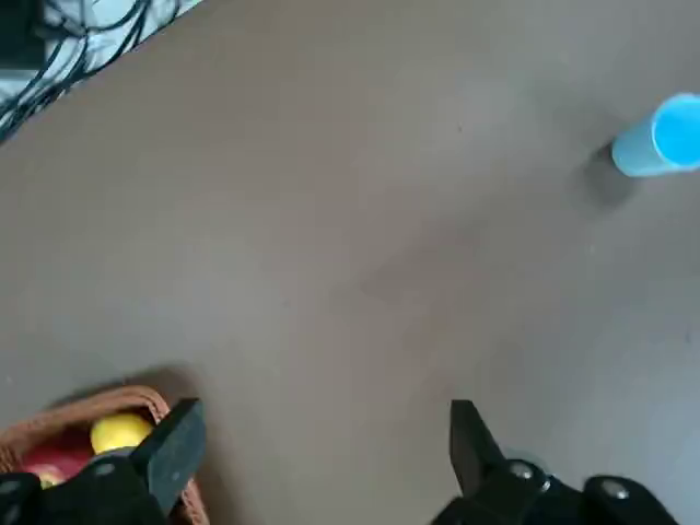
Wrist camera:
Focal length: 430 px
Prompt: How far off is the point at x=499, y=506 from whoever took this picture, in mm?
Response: Approximately 83 millimeters

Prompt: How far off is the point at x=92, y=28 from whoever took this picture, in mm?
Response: Approximately 492 millimeters

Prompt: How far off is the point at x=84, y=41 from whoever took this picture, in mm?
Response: Approximately 492 millimeters

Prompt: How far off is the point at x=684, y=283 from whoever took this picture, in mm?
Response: Approximately 543 millimeters

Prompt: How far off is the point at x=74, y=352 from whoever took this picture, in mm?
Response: Approximately 510 millimeters

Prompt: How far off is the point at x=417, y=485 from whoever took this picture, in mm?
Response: Approximately 536 millimeters

